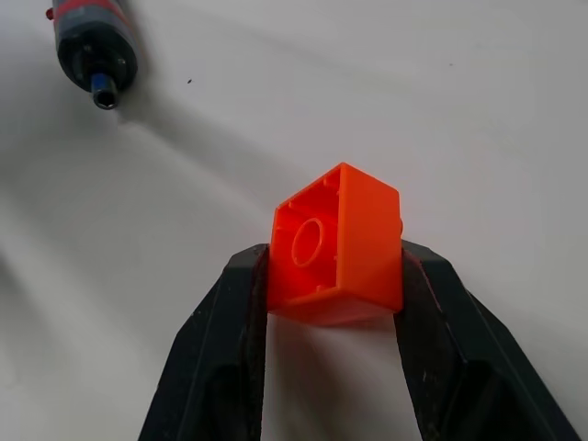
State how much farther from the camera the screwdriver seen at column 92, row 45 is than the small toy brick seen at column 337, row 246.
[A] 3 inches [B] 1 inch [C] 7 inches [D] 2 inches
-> [A] 3 inches
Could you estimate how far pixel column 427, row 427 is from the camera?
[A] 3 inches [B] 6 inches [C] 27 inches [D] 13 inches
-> [A] 3 inches
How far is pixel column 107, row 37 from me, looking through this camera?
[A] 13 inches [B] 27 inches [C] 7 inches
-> [C] 7 inches
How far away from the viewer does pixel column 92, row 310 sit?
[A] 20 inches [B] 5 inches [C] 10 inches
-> [B] 5 inches
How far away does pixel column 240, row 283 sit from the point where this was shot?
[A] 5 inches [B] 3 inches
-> [B] 3 inches
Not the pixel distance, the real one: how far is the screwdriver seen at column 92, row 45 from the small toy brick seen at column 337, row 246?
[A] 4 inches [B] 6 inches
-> [B] 6 inches
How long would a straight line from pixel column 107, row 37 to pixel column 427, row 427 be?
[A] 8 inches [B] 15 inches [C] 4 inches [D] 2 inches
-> [A] 8 inches
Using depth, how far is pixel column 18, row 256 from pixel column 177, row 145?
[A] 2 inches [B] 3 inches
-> [B] 3 inches
